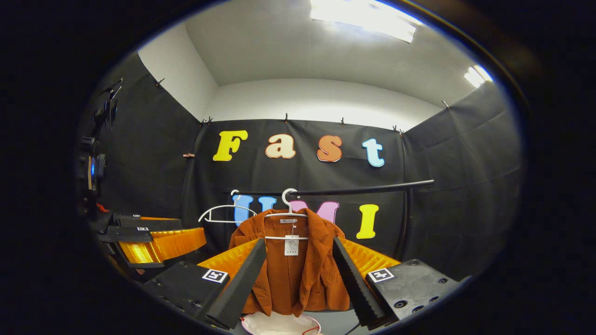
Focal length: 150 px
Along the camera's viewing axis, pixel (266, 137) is one hundred fourteen centimetres out.
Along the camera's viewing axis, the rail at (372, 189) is thirty-two centimetres out.
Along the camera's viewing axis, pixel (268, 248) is forty-three centimetres out.
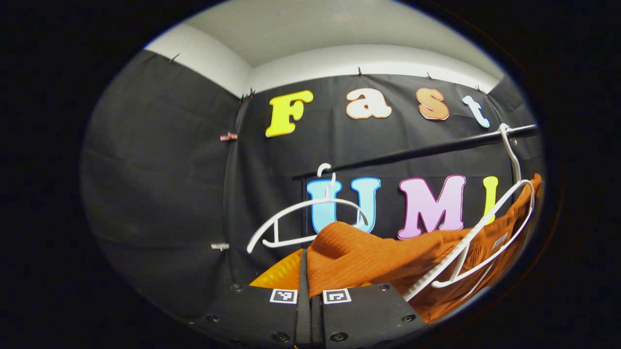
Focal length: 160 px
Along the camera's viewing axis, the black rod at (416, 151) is twenty centimetres out.
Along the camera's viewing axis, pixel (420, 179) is fifty-three centimetres out.
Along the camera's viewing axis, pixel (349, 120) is seventy-two centimetres out.
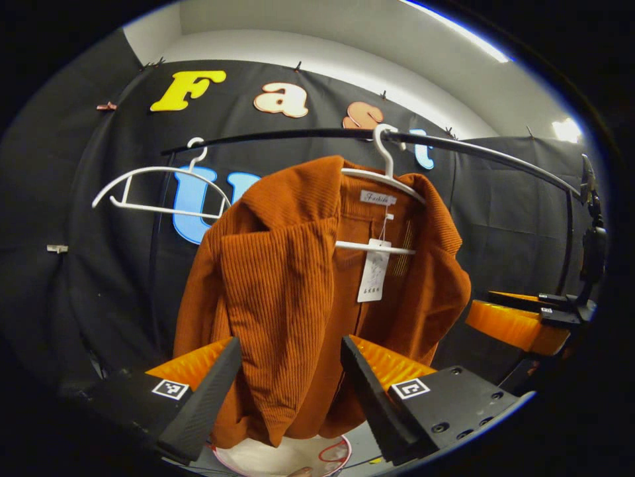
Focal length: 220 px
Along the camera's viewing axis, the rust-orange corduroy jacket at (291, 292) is nineteen centimetres out.
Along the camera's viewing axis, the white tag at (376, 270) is twenty-eight centimetres out.
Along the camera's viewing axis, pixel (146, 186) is fifty-eight centimetres out.
